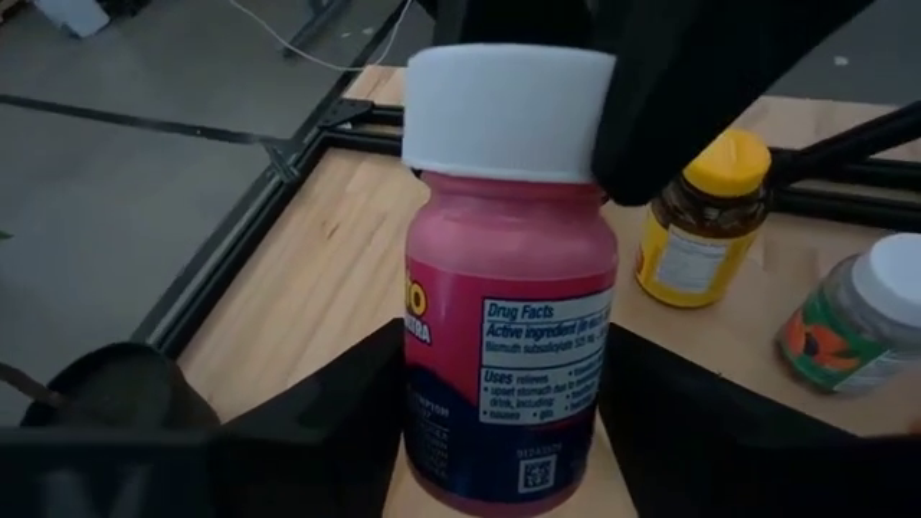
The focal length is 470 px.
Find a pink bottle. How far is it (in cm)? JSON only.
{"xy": [510, 242], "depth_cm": 7.0}
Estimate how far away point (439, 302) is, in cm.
7.5
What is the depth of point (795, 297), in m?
0.363
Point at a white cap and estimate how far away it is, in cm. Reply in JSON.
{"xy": [504, 101], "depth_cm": 6.4}
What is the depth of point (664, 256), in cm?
33.3
